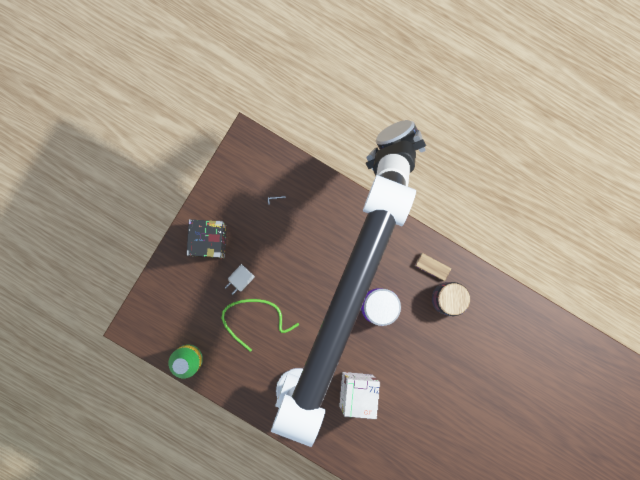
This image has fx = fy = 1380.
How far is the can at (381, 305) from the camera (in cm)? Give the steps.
True span ≈ 7.0 cm
Endpoints: (375, 323), (388, 290)
Span in the image = sqrt((388 - 375)^2 + (323 - 290)^2) = 35 px
Distance from the camera = focal length * true span / span in the image = 1380 * 7.0 / 35 = 276.0 cm
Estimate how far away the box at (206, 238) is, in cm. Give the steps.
True span ≈ 7.1 cm
Endpoints: (188, 237), (225, 240)
Span in the image = sqrt((225 - 188)^2 + (240 - 237)^2) = 37 px
Distance from the camera = focal length * true span / span in the image = 1380 * 7.1 / 37 = 264.8 cm
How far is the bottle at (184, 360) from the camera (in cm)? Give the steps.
True span ≈ 5.7 cm
Endpoints: (175, 351), (195, 371)
Span in the image = sqrt((195 - 175)^2 + (371 - 351)^2) = 28 px
Distance from the camera = focal length * true span / span in the image = 1380 * 5.7 / 28 = 280.9 cm
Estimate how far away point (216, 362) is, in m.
2.863
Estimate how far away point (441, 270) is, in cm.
285.6
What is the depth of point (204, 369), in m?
2.862
